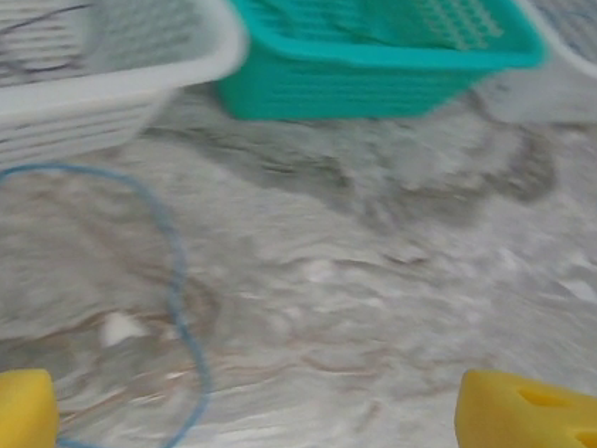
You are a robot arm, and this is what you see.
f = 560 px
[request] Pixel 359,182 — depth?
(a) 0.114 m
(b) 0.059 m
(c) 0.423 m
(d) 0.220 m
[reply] (c) 0.423 m
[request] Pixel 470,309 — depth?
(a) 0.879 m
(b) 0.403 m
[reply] (b) 0.403 m
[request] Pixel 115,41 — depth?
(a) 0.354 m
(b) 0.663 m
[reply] (a) 0.354 m
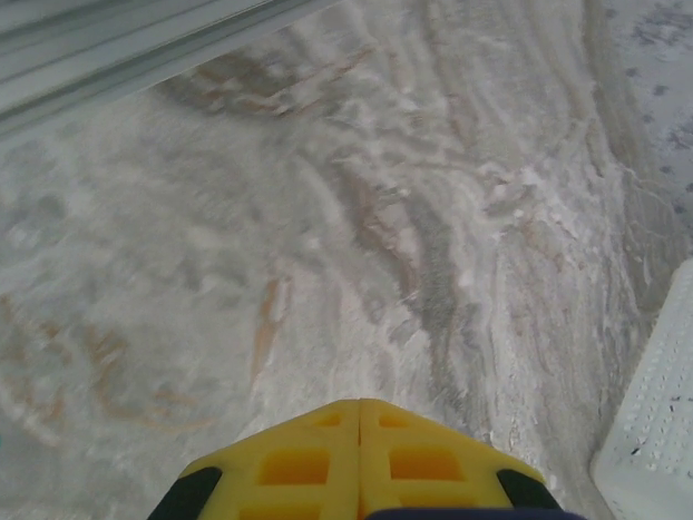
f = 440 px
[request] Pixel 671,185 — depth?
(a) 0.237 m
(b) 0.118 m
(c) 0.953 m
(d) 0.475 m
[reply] (d) 0.475 m
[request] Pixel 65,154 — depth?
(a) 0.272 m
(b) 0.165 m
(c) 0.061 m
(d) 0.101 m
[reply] (b) 0.165 m
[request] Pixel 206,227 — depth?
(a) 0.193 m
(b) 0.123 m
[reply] (a) 0.193 m
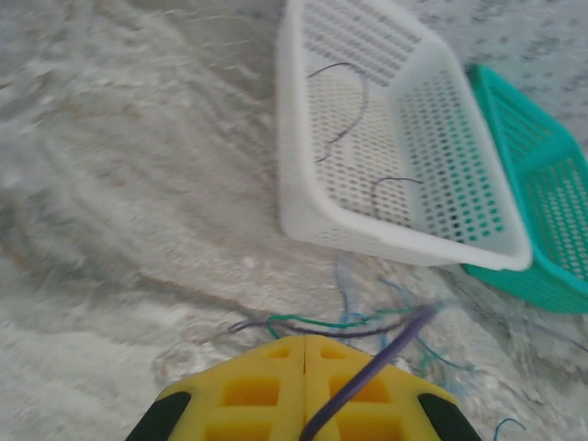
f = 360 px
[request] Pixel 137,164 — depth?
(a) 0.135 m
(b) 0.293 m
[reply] (b) 0.293 m
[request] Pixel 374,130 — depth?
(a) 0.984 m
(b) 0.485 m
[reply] (b) 0.485 m
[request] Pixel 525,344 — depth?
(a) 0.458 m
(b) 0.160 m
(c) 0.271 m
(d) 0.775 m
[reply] (a) 0.458 m
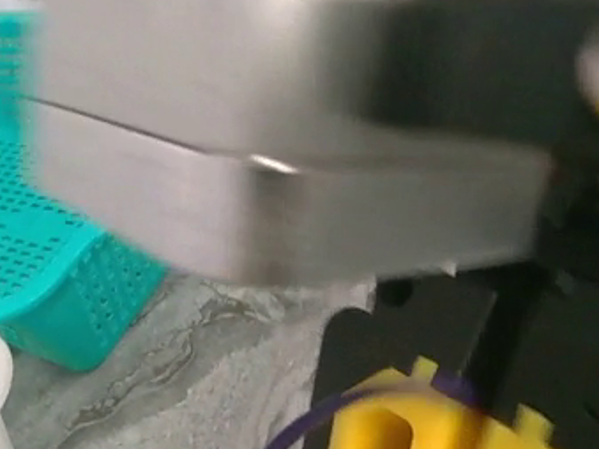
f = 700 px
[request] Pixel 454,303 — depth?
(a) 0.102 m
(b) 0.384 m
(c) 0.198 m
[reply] (a) 0.102 m
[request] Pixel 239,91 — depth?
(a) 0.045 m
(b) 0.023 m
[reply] (a) 0.045 m
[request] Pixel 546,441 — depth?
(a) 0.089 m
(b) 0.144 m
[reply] (a) 0.089 m
